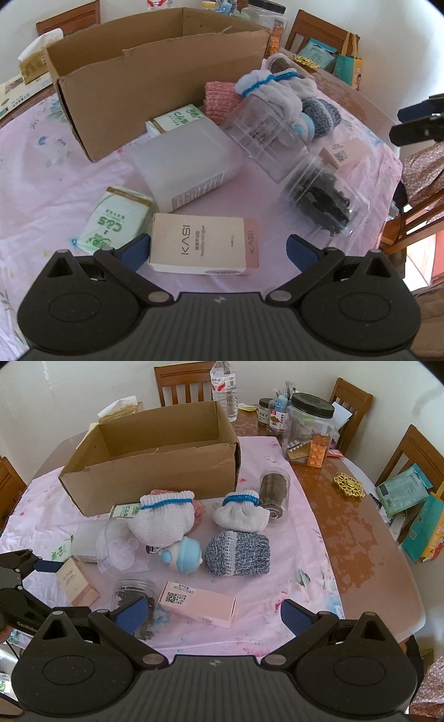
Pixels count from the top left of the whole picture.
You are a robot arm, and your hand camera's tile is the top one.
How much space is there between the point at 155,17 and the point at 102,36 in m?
0.111

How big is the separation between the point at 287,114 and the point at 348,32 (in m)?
0.991

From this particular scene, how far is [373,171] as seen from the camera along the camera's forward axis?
0.245m

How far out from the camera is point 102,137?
7.19 inches

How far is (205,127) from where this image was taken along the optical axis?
183 millimetres

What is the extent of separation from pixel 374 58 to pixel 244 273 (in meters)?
1.204

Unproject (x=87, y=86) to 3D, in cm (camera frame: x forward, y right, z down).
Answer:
(13.1, -11.0, -8.3)

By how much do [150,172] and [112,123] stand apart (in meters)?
0.081

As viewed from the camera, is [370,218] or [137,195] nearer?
[137,195]

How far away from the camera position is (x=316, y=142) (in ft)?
0.849

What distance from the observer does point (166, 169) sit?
0.509ft

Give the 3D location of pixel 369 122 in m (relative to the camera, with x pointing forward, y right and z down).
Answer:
(0.335, 0.314, -0.134)

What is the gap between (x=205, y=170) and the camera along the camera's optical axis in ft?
0.539

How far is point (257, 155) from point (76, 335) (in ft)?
0.493

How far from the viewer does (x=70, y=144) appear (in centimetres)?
20.7

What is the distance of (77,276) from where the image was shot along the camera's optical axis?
6.0 cm

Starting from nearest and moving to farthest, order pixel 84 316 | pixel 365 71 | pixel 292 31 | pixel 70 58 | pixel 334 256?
pixel 84 316
pixel 334 256
pixel 70 58
pixel 365 71
pixel 292 31

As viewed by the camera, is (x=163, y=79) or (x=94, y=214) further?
(x=163, y=79)

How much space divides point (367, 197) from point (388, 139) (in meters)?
0.219

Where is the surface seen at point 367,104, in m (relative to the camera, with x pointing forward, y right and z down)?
(0.393, 0.373, -0.208)

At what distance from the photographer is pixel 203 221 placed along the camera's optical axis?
15.0cm

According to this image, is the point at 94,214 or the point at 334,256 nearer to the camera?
the point at 334,256

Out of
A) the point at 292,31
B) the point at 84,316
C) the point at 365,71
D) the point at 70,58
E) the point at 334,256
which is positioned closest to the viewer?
the point at 84,316
